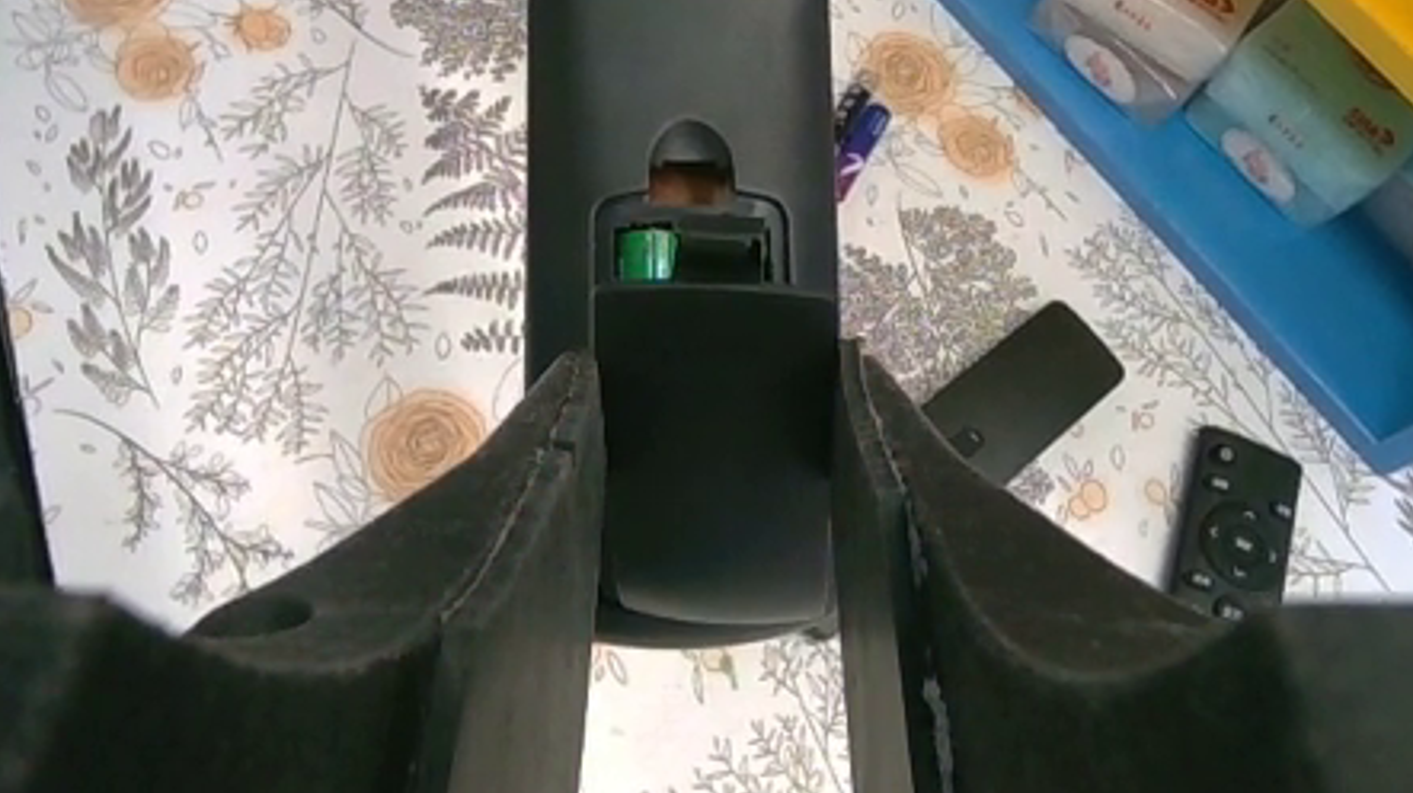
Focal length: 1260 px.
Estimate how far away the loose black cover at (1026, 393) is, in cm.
42.8
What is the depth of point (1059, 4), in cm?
48.7
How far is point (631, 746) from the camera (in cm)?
37.5
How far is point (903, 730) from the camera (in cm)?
7.5
